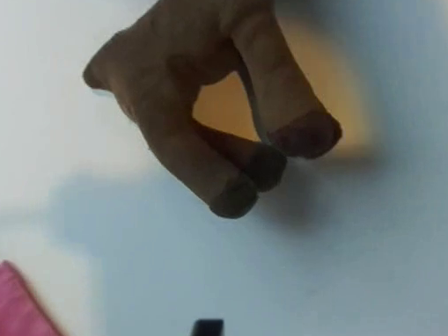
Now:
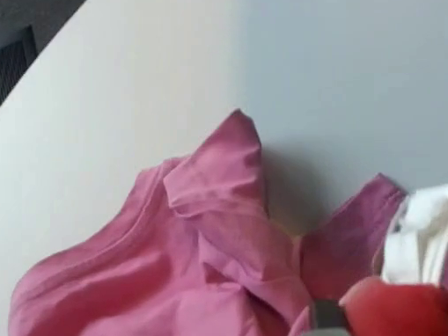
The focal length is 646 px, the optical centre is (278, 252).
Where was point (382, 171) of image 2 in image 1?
[8, 257]
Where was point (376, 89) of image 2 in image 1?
[10, 191]
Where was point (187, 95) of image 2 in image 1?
out of view
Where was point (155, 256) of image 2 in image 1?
out of view
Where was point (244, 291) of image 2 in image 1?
out of view
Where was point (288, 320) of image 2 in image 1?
out of view
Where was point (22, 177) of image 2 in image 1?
out of view
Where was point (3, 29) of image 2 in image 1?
out of view
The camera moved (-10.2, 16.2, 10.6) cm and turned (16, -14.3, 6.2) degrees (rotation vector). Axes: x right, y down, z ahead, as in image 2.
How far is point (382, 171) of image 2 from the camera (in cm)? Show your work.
Same point in image 1: (8, 257)
Lens distortion: small
With the camera's turn undone = (8, 257) rotated by (-16, 14.3, -6.2) degrees = (187, 457)
Parallax in y = 457 - 171 = 286 px
Pixels from centre = 457 - 252 = 205 px
Depth = (focal length × move down - pixels from centre × move ahead) / parallax = (646 × 16.2 - 205 × 10.6) / 286 = (10465.2 - 2173) / 286 = 8292.2 / 286 = 29.0 cm
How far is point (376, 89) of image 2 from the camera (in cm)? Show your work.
Same point in image 1: (10, 191)
Lens distortion: small
With the camera's turn undone = (10, 191) rotated by (-16, 14.3, -6.2) degrees = (187, 391)
Parallax in y = 391 - 89 = 302 px
Pixels from centre = 391 - 252 = 139 px
Depth = (focal length × move down - pixels from centre × move ahead) / parallax = (646 × 16.2 - 139 × 10.6) / 302 = (10465.2 - 1473.4) / 302 = 8991.8 / 302 = 29.8 cm
